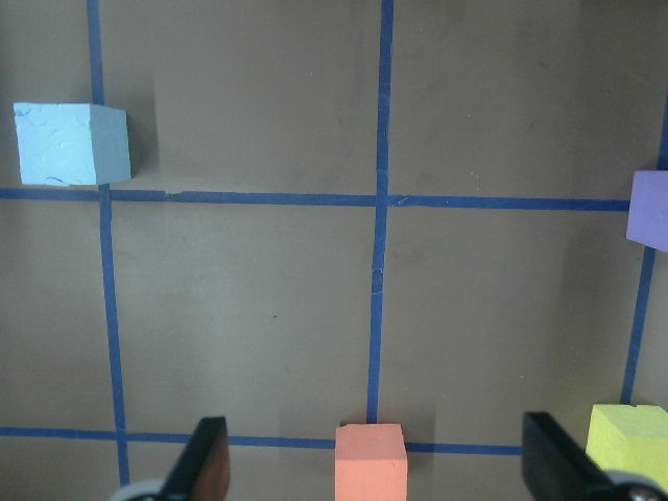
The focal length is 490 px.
For the fingertips to be even with the block at <70, 143>, the arm must advance 0.213 m.
To center on the block at <70, 143>, the arm must translate left.
Aligning the fingers with the block at <70, 143>, as seen in the wrist camera, takes a vertical move of 0.117 m up.
